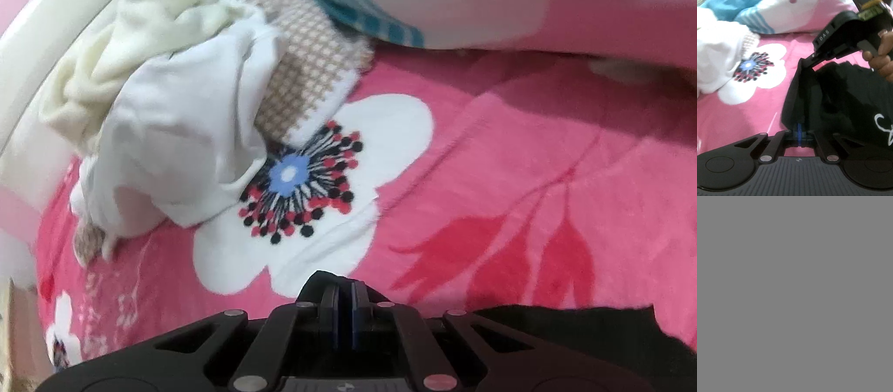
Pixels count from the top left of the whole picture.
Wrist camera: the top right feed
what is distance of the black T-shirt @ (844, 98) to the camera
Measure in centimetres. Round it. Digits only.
24

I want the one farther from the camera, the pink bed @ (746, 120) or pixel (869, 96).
pixel (869, 96)

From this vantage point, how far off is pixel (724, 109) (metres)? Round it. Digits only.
0.21

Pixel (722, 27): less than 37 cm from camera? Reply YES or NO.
YES

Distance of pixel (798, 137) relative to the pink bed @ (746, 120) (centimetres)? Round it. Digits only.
14

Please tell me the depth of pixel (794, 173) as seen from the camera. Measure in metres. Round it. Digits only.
0.05

